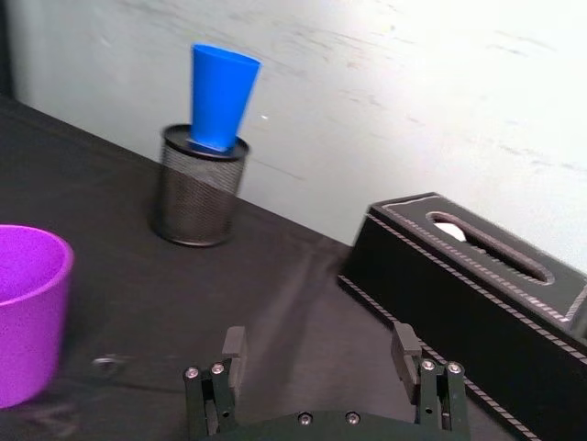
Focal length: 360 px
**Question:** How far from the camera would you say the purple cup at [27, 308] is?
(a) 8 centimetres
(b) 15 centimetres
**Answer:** (b) 15 centimetres

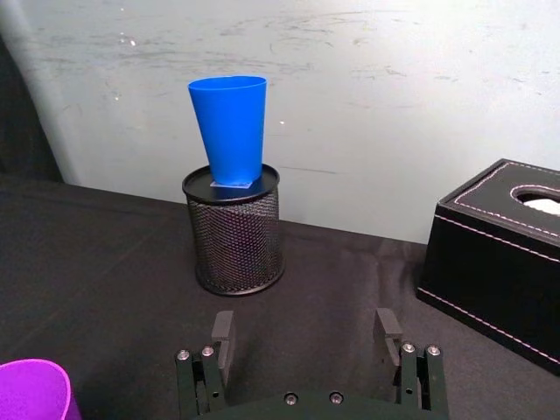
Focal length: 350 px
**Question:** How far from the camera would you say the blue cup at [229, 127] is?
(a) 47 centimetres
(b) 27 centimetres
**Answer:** (b) 27 centimetres

